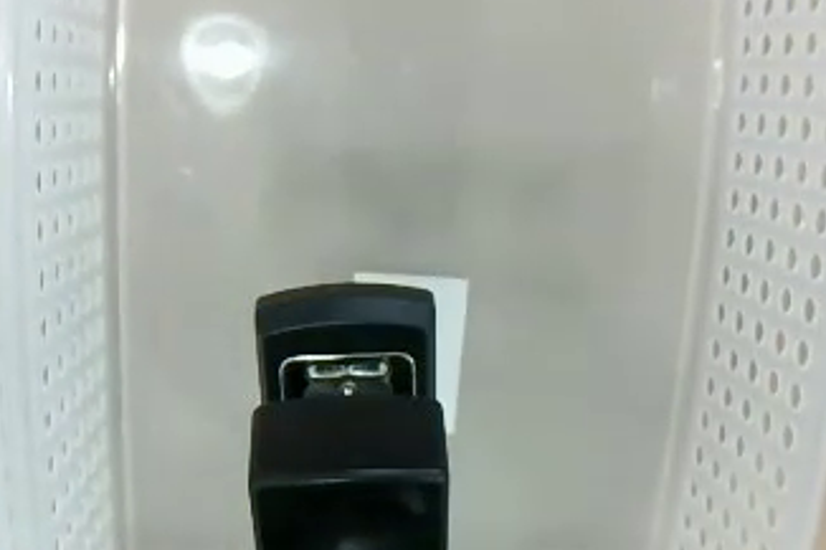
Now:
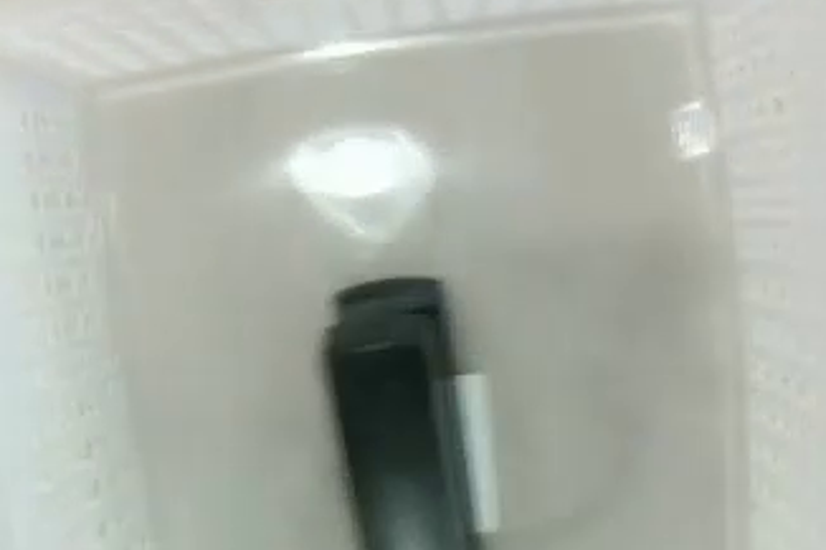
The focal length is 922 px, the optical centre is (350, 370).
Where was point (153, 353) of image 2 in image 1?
[139, 212]
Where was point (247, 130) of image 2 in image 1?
[280, 1]
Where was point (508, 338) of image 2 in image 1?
[499, 248]
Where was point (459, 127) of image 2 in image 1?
[491, 40]
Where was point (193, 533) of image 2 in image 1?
[151, 403]
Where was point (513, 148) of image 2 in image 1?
[537, 70]
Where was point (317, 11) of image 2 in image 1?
out of view
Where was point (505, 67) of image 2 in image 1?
out of view
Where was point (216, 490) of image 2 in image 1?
[183, 361]
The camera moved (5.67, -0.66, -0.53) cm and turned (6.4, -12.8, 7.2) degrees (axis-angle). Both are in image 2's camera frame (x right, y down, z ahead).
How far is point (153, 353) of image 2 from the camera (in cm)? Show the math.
Match in image 1: (139, 212)
Lens distortion: small
Without the rotation = (139, 212) rotated by (-6.4, 12.8, -7.2) degrees = (338, 333)
Parallax in x = 338 - 153 = 185 px
Pixels from centre = 338 - 350 = -12 px
Depth = (focal length * move right - pixels from centre * move ahead) / parallax = (922 * 5.67 - (-12) * (-0.53)) / 185 = (5227.74 - 6.36) / 185 = 5221.38 / 185 = 28.2 cm
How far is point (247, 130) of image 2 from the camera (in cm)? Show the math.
Match in image 1: (280, 1)
Lens distortion: too large to triangulate
Depth: about 26.8 cm
